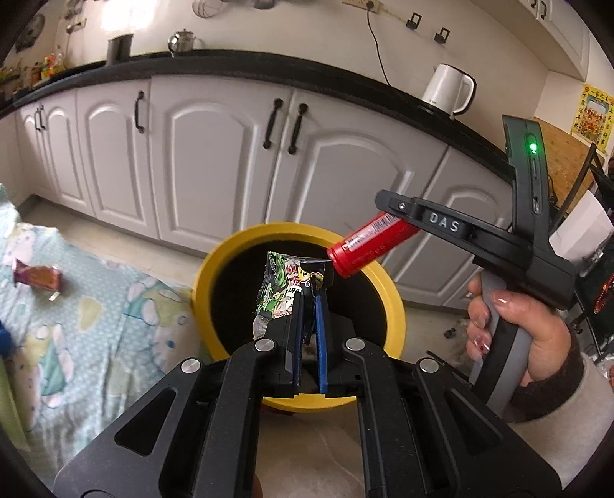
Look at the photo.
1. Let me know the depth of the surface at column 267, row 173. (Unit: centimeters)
About 58.6 centimeters.
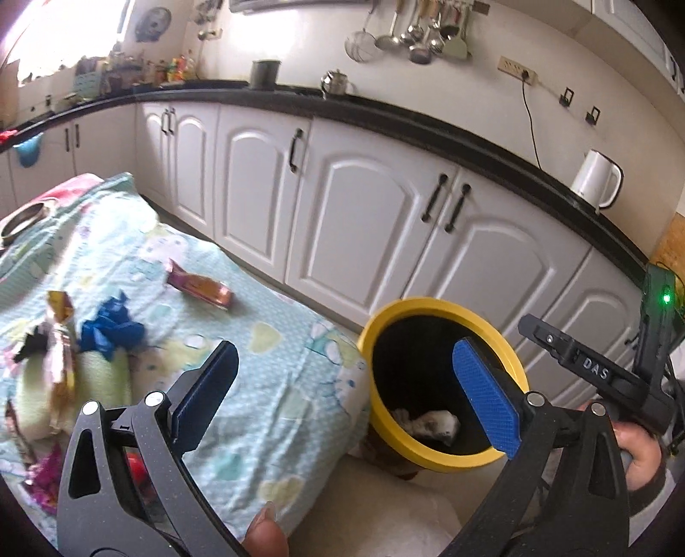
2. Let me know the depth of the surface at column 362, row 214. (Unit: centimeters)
About 69.0 centimeters.
